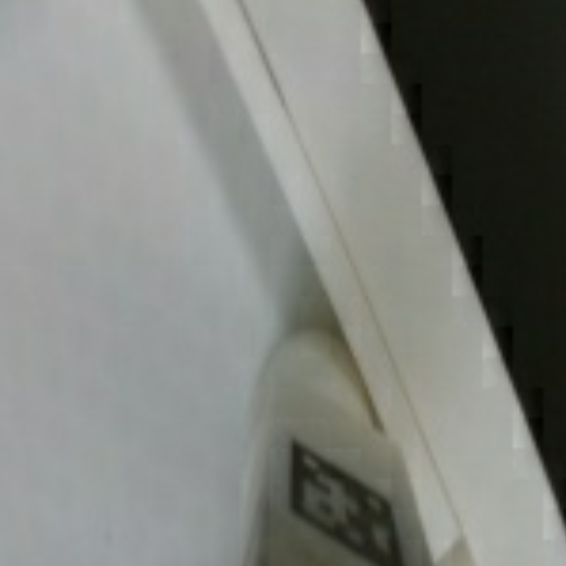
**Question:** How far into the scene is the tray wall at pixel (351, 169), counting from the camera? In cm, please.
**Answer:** 13.4 centimeters

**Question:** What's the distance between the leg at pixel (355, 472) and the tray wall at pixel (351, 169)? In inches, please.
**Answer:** 1.6 inches

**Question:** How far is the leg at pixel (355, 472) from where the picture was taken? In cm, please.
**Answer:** 11.4 centimeters

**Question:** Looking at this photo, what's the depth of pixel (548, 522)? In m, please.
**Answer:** 0.144 meters

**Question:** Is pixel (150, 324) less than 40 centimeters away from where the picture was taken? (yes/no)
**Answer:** yes

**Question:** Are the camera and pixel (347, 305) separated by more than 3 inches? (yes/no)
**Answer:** yes

